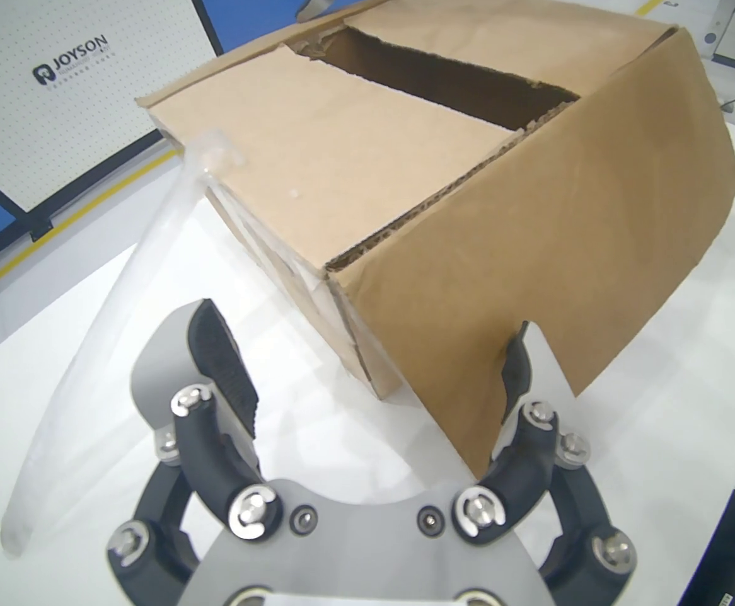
15 centimetres: is the point at column 650, row 352 farther than that from the camera?
Answer: yep
57 centimetres: is the point at column 290, row 348 farther than that from the camera?
Answer: nope
80 centimetres: is the point at column 243, row 274 farther than that from the camera?
Answer: nope
60 centimetres: is the point at column 74, row 69 farther than that from the camera?
Answer: yep
100 centimetres: is the point at column 621, row 7 farther than that from the camera?
Answer: yep
410 centimetres: is the point at column 200, row 55 farther than that from the camera?
Answer: nope
How far is the point at column 650, row 352 away from the point at column 243, row 274? [centimeters] Say it as you would aloud.
Answer: thirty-nine centimetres
Estimate the distance from the camera to the point at column 510, row 9. [centimeters] Say it as you would aloud.
Answer: twenty-two centimetres
